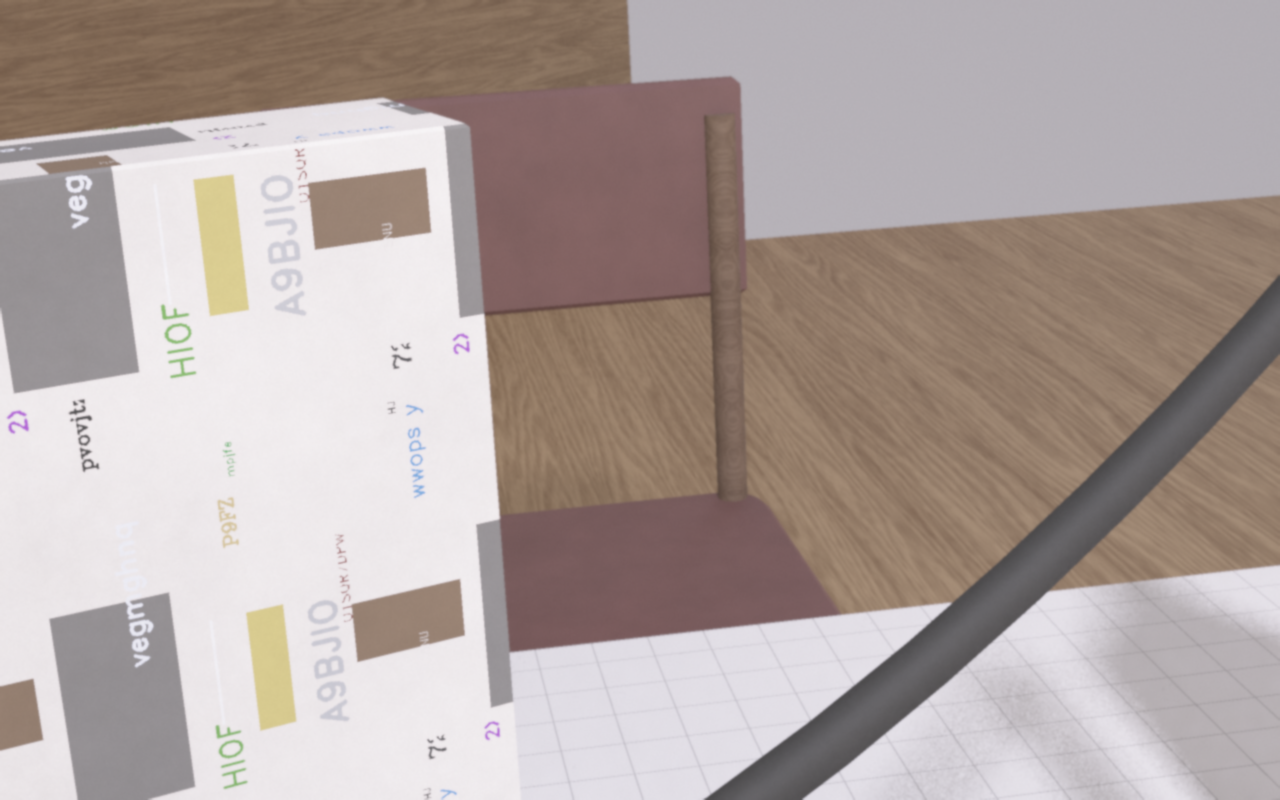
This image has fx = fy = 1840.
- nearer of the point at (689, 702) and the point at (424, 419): point at (424, 419)
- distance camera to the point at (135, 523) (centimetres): 38.5
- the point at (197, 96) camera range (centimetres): 441.9
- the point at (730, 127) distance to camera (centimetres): 161.4
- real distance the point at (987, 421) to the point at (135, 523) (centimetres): 305.5
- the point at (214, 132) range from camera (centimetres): 40.3
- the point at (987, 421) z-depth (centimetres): 334.9
